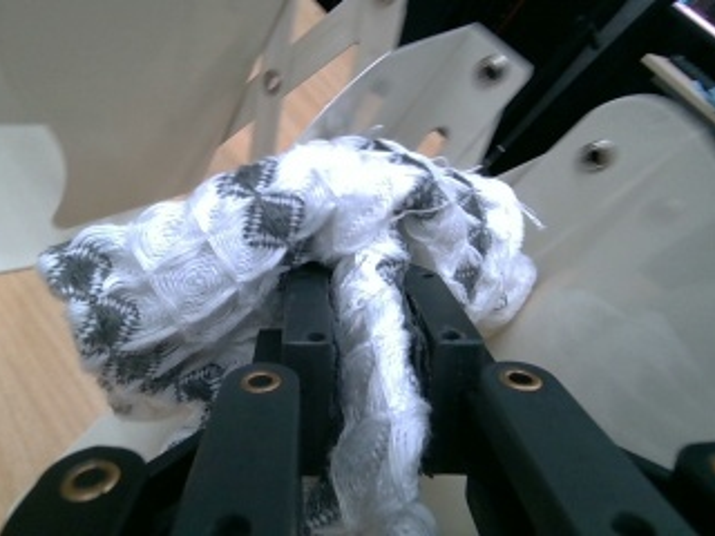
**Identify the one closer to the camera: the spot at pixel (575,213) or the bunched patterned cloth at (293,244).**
The bunched patterned cloth at (293,244) sits closer.

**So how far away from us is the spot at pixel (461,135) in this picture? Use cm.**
The depth is 16.3 cm.

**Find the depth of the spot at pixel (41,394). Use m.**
0.163 m or so.

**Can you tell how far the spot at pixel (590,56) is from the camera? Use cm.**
The spot at pixel (590,56) sits about 169.3 cm away.

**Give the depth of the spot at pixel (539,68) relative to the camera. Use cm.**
The depth is 177.0 cm.

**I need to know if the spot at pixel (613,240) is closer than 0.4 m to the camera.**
Yes.

